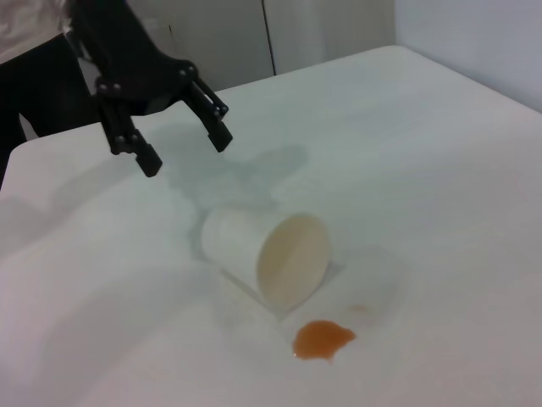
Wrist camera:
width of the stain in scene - 1.6 inches
